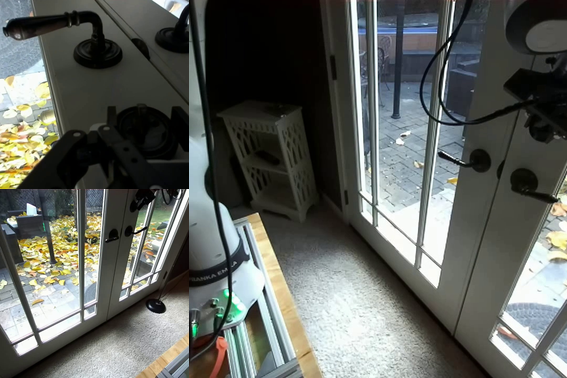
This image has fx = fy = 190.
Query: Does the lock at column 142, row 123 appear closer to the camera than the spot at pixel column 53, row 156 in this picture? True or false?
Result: false
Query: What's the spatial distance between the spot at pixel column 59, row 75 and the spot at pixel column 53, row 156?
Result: 16 cm
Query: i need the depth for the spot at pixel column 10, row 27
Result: 19 cm
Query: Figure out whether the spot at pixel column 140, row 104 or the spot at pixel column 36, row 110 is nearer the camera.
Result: the spot at pixel column 140, row 104
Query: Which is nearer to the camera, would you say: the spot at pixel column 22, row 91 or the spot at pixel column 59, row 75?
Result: the spot at pixel column 59, row 75
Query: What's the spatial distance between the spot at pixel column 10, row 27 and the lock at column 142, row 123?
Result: 15 cm
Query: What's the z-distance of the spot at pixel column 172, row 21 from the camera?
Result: 35 cm
